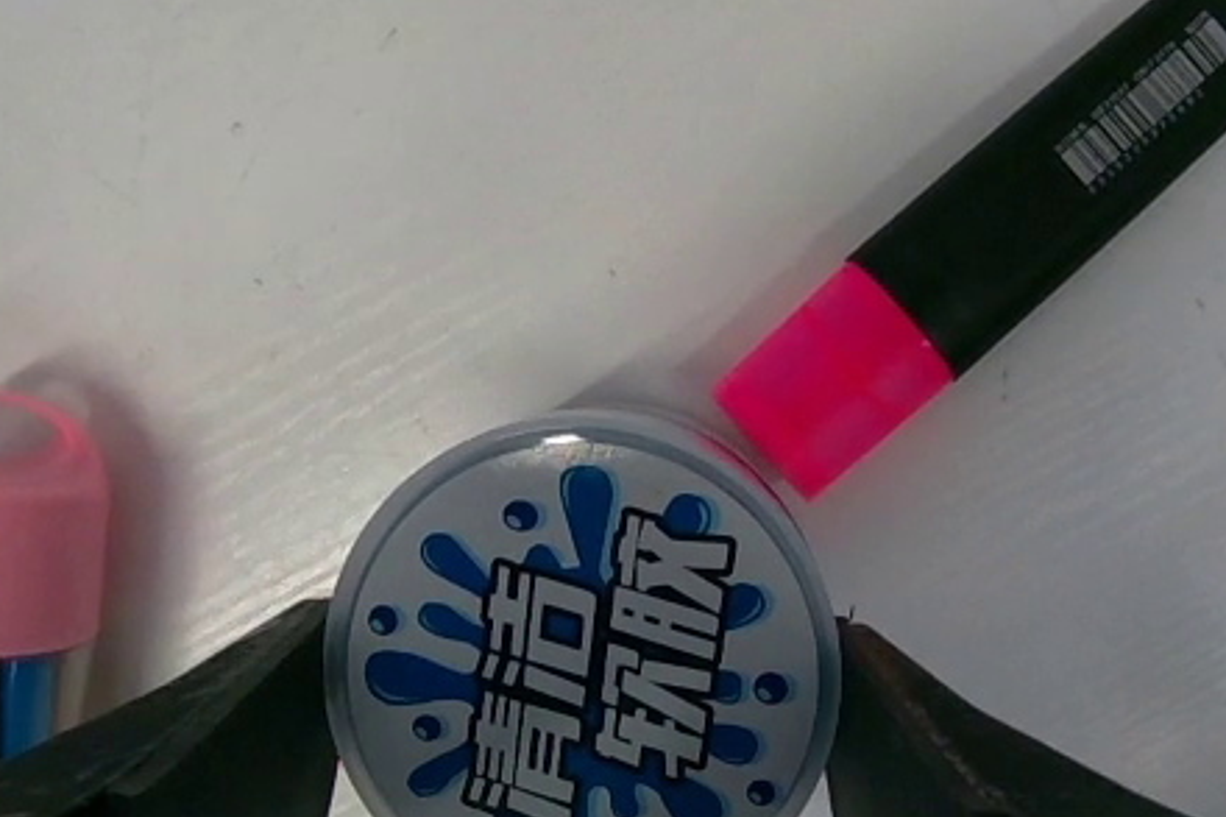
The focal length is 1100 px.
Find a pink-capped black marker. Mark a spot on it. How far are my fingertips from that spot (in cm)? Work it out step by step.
Where the fingertips would meet: pixel (582, 640), depth ≈ 14.9 cm
Pink-capped black marker: pixel (940, 285), depth ≈ 17.5 cm
Ahead = object depth - fingertip depth = 17.5 - 14.9 = 2.6 cm
Right of the fingertips ≈ 5.6 cm
Down from the fingertips ≈ -5.4 cm
Total distance = sqrt(ahead^2 + right^2 + down^2) = sqrt(2.6^2 + 5.6^2 + (-5.4)^2) = 8.2 cm
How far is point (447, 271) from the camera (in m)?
0.20
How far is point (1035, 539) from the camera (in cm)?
19.5
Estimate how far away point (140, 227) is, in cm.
20.1
